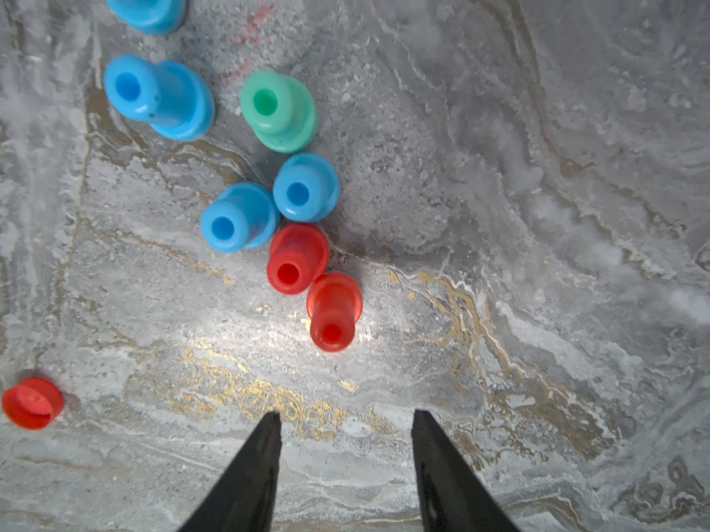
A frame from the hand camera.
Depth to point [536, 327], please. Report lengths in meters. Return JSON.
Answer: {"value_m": 0.156}
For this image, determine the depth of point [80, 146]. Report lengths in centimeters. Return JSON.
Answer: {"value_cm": 12.8}
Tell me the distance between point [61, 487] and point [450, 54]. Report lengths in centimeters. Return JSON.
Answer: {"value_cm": 30.6}
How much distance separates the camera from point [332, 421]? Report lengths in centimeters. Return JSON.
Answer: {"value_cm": 17.1}
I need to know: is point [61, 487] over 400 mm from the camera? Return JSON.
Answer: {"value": false}
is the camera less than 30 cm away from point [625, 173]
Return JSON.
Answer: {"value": true}
